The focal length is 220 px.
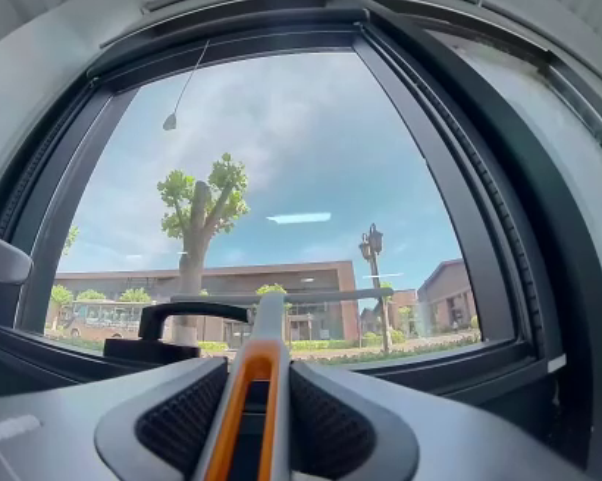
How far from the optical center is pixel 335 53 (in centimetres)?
53.3

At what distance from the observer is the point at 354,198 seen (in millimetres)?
330

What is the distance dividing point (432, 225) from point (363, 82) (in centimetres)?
37.6

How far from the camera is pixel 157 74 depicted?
48.0 centimetres

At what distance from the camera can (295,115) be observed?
413 millimetres

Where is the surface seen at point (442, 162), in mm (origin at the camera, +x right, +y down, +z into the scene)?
(209, -115, 299)

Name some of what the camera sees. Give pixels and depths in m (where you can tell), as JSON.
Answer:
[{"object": "glass", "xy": [285, 176]}, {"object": "handle", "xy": [198, 310], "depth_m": 0.199}]

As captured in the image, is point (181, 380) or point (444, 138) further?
point (444, 138)

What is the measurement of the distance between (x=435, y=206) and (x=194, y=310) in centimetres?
34.8

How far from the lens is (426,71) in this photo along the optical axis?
31.8cm

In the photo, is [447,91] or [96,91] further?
[96,91]

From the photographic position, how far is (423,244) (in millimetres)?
293

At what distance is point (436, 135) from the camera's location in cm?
30.0

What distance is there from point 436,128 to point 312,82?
1.022ft

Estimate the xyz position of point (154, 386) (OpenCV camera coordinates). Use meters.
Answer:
(-0.047, 0.049, 0.055)

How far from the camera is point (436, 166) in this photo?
31.4cm

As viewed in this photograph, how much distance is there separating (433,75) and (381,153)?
0.17 metres

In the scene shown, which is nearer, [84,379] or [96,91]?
[84,379]
